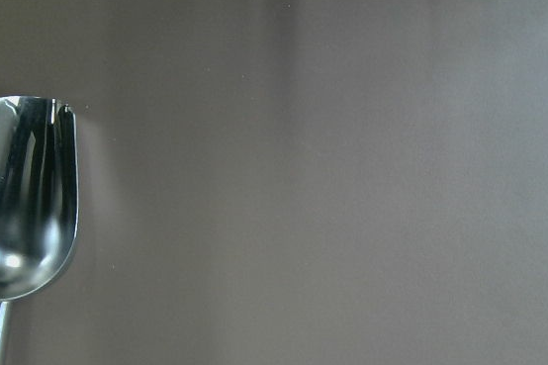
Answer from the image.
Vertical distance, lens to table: 34.5 centimeters
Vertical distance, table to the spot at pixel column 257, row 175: 0.0 centimeters
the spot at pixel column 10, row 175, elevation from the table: 2.2 centimeters
